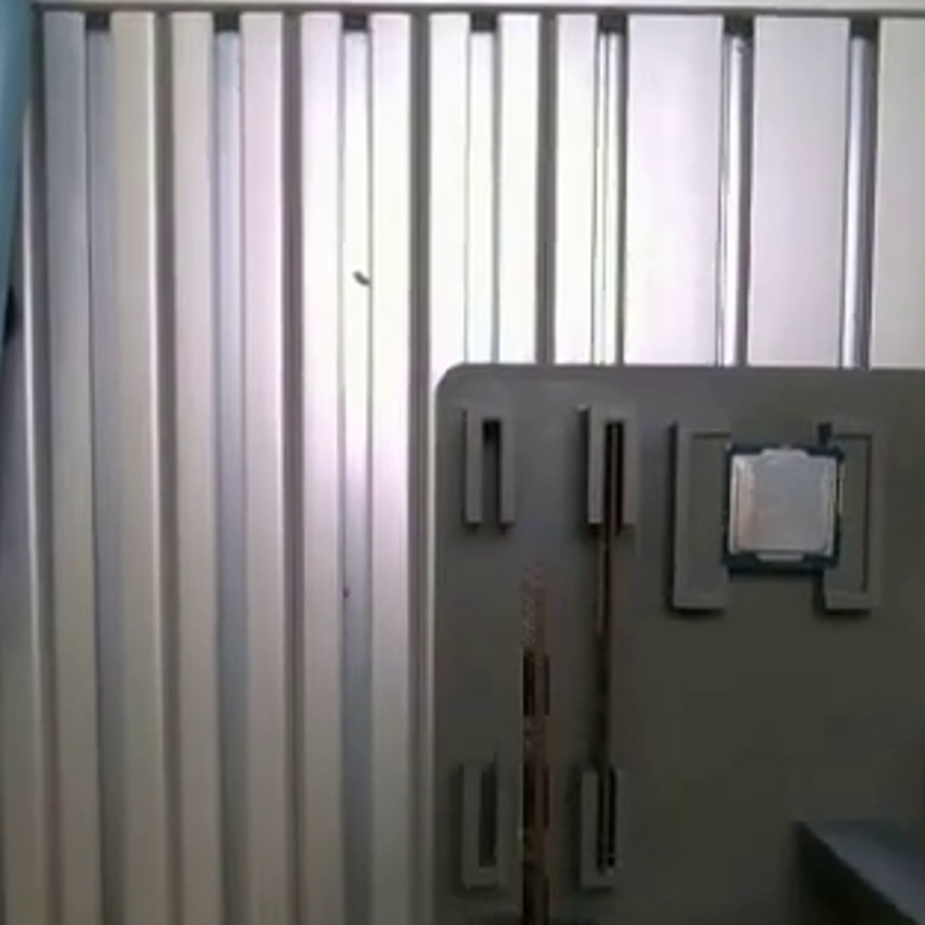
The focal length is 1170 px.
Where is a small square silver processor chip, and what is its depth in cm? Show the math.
Position in the image: (784, 489)
Edges: (784, 447), (784, 568)
Size in pixels = 568 - 447 = 121 px
Physical size ≈ 3.6 cm
Distance = focal length * physical size / size in pixels = 1170 * 3.6 / 121 = 34.8 cm
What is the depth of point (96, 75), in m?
0.360
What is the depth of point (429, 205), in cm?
36.2
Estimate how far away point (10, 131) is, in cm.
33.1
